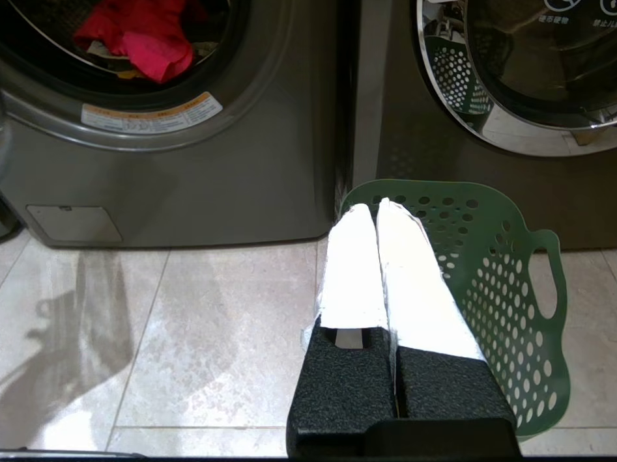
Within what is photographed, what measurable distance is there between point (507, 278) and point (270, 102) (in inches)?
18.90

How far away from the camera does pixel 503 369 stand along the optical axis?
62.8 cm

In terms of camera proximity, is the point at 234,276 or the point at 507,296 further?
the point at 234,276

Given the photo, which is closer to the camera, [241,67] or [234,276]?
[241,67]

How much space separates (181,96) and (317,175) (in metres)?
0.285

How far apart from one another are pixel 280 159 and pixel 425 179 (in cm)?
28.1

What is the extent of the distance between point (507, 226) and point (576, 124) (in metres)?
0.208

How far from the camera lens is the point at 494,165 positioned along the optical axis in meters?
0.764

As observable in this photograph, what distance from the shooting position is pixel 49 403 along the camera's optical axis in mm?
781

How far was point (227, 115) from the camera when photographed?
2.432 feet

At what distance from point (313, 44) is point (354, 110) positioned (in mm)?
135

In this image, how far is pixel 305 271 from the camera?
3.142 feet

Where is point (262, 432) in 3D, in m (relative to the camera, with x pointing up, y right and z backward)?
(-0.348, -0.079, -0.732)

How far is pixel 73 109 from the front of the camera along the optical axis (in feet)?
2.466

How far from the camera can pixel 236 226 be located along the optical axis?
94.1 cm

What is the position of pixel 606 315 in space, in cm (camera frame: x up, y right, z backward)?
(-18.1, 63.4, -84.4)

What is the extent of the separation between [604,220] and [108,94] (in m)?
1.006

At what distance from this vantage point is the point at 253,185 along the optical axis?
85.1 cm

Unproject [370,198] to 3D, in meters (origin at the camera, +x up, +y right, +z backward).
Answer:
(0.052, 0.100, -0.672)

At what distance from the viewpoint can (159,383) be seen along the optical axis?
0.799 m
